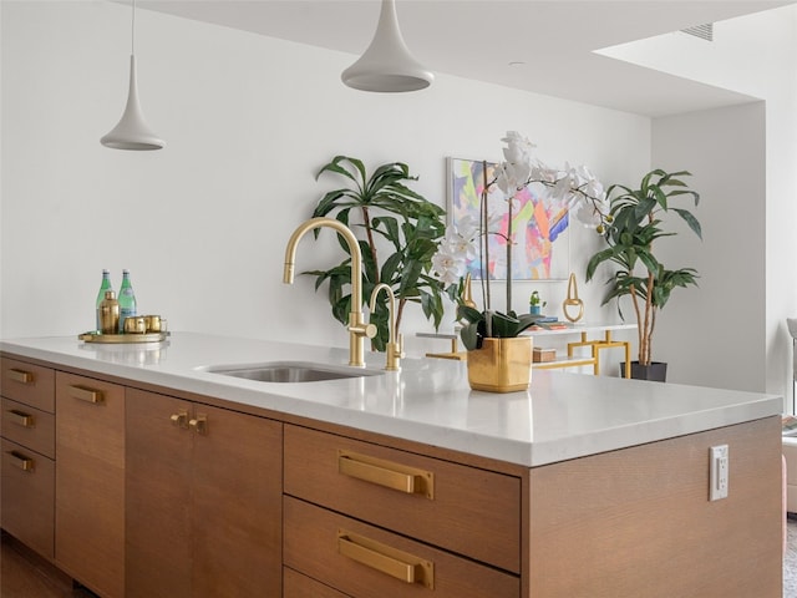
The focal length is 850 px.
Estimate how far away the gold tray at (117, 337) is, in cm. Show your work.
Edges: (78, 337), (166, 337)
Physical size ≈ 33.6 cm
Size in the image = 166 − 78 = 88 px
Depth = focal length × physical size / size in the image = 850 × 33.6 / 88 = 324.5 cm
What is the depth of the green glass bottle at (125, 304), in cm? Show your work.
Edges: (126, 270), (121, 331)
Physical size ≈ 24.4 cm
Size in the image = √((126 − 121)² + (331 − 270)²) = 61 px
Depth = focal length × physical size / size in the image = 850 × 24.4 / 61 = 340.0 cm
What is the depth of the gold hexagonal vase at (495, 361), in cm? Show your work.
Edges: (466, 363), (532, 363)
Physical size ≈ 13.8 cm
Size in the image = 532 − 466 = 66 px
Depth = focal length × physical size / size in the image = 850 × 13.8 / 66 = 177.7 cm
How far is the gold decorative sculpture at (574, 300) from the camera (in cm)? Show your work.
Edges: (573, 272), (572, 323)
Physical size ≈ 35.1 cm
Size in the image = √((573 − 572)² + (323 − 272)²) = 51 px
Depth = focal length × physical size / size in the image = 850 × 35.1 / 51 = 585.0 cm
